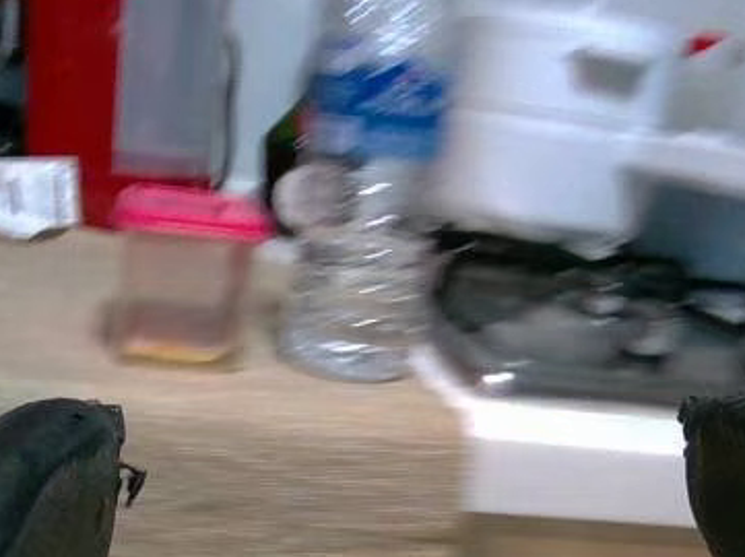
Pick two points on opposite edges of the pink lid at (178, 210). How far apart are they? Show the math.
Actual size ≈ 6.4 cm
Edge pixels: (116, 204), (267, 220)
Apparent size = √((267 − 116)² + (220 − 204)²) = 152 px
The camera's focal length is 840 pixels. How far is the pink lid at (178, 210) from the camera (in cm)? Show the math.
Depth = focal length × actual size ÷ apparent size = 840 × 6.4 ÷ 152 = 35.4 cm
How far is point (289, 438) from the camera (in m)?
0.322
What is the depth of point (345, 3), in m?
0.332
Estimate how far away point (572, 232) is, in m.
0.645
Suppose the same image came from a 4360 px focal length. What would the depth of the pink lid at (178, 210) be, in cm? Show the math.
Depth = focal length × actual size ÷ apparent size = 4360 × 6.4 ÷ 152 = 183.6 cm
